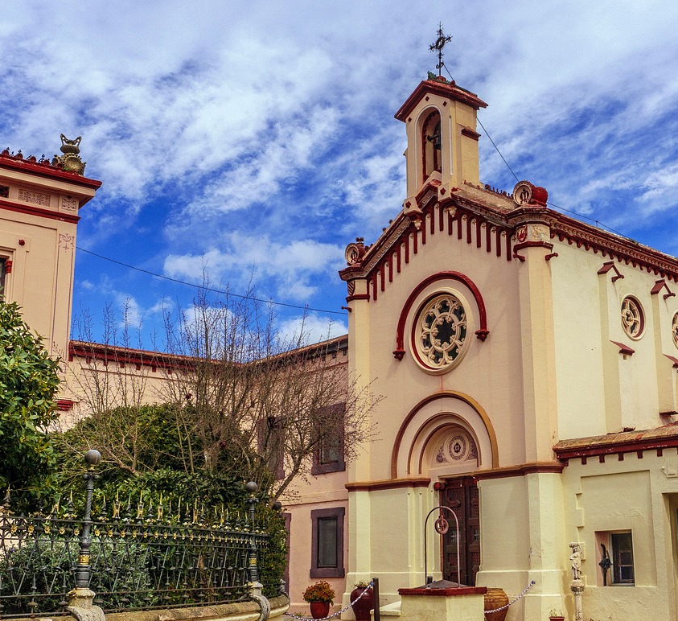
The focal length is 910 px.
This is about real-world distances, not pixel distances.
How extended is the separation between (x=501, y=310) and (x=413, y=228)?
4.06 meters

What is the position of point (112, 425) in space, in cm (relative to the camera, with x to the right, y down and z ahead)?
(-399, 204, 1618)

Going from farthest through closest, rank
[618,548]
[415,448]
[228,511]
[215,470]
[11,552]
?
[415,448], [618,548], [215,470], [228,511], [11,552]

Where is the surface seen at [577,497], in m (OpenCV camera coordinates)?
(4.94, 3.86, 18.53)

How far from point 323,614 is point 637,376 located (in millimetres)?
9531

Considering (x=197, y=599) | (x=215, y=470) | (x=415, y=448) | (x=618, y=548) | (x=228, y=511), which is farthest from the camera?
(x=415, y=448)

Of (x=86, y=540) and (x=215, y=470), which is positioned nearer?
(x=86, y=540)

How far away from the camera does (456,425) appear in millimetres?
21454

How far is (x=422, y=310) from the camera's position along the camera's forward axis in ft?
75.5

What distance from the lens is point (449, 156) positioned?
2316 cm

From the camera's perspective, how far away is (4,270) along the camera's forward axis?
18.7 m

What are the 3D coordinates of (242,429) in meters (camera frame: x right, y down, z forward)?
(-1.90, 2.36, 18.02)

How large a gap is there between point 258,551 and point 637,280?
14916mm

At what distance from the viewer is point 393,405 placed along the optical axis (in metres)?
22.9

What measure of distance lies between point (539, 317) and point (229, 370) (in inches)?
264

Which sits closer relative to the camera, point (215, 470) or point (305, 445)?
point (215, 470)

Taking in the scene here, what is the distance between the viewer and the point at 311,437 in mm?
19407

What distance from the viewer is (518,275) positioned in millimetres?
20198

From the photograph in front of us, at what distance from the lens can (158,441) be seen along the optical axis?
16.2 m

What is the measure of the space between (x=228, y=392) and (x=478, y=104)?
1083cm

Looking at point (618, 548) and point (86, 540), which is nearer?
point (86, 540)

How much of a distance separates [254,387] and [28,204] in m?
5.95

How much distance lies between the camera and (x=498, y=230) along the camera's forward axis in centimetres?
2101
